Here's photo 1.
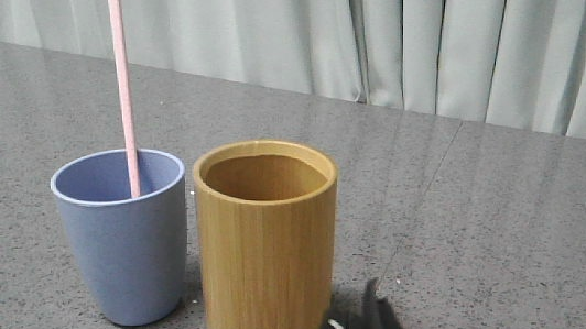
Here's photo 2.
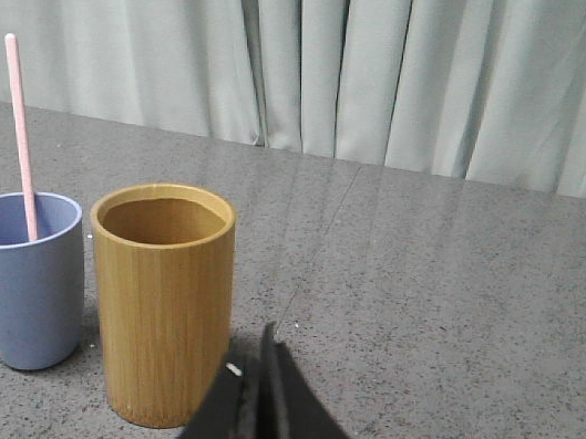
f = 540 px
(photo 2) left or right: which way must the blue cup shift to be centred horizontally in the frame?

right

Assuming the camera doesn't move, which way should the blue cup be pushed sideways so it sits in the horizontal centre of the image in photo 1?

right

